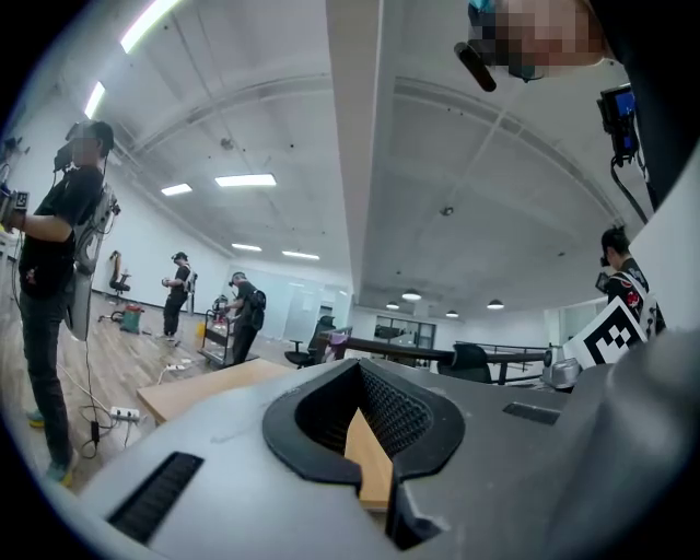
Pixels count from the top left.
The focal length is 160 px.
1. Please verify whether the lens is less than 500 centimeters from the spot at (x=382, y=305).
No.
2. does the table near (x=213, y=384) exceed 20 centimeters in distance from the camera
Yes.
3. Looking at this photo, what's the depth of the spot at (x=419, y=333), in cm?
652 centimeters.
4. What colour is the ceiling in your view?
White.
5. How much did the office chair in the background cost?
Can't tell from the photo.
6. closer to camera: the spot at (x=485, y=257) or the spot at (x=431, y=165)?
The spot at (x=431, y=165).
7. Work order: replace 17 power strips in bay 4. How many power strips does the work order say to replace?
The work order says to replace 17 power strips.
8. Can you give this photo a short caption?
People wearing headgear and backpack-like equipment work in a bright, open room with a wooden floor.
